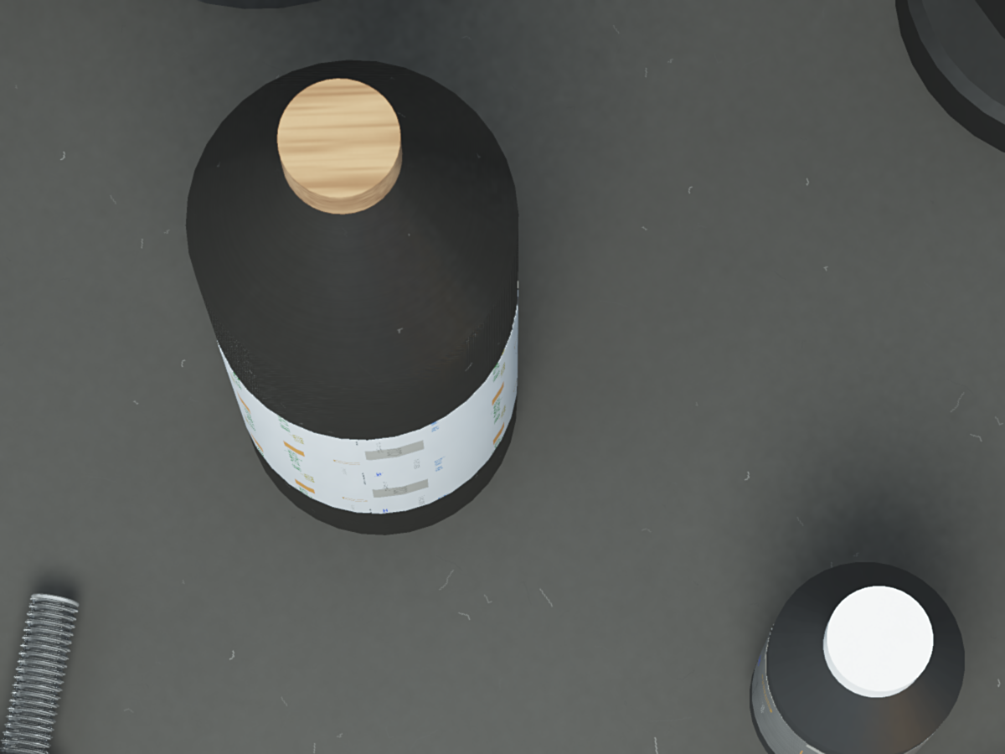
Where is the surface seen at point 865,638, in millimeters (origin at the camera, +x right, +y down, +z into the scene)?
(103, 74, 1074)

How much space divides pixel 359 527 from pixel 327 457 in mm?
112

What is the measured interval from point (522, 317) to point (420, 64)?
0.093 metres

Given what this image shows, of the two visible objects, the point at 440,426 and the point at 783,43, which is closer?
the point at 440,426

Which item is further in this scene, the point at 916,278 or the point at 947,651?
the point at 916,278

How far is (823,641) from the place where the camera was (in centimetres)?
108.7

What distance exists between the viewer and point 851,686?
1.078 metres

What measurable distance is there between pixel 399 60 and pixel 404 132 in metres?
0.301

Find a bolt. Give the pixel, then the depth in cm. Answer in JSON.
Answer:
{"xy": [39, 674], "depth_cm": 118.9}

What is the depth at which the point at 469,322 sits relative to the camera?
3.245 feet

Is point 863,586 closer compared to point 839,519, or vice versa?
point 863,586

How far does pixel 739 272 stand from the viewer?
1.234 metres

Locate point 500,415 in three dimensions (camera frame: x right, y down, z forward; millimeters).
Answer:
(-1, 12, 1144)

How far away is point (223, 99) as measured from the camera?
124.7cm

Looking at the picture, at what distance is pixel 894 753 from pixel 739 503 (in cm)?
13.6

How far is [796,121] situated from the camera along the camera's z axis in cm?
124.5

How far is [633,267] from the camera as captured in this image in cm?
123.5

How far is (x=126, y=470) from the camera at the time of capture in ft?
4.005
